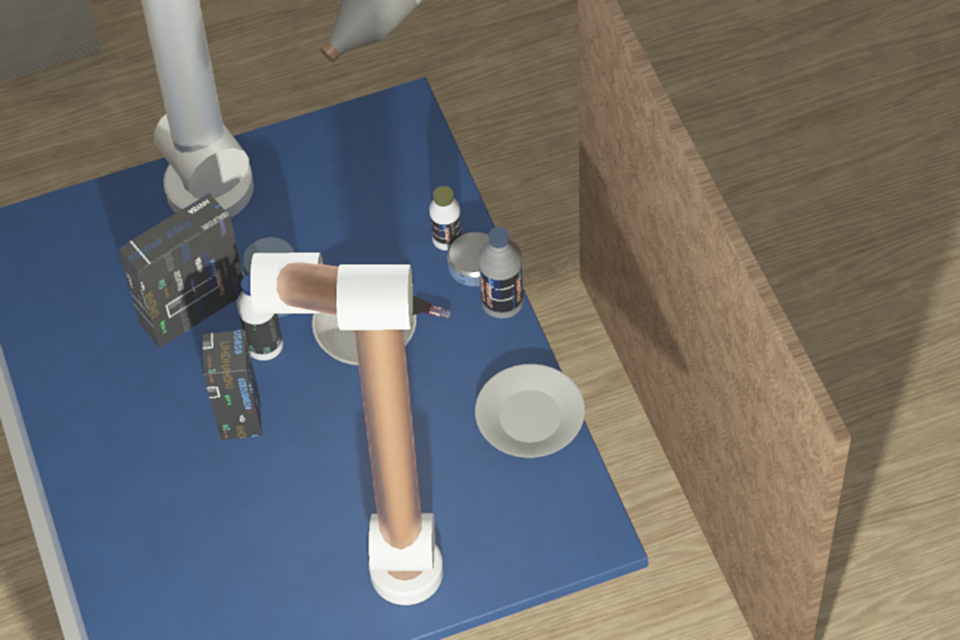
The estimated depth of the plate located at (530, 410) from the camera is 3.38m.
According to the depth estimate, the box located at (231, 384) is 3.25m from the camera.
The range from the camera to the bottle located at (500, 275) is 3.38m.
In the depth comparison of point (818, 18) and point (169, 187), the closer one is point (169, 187).
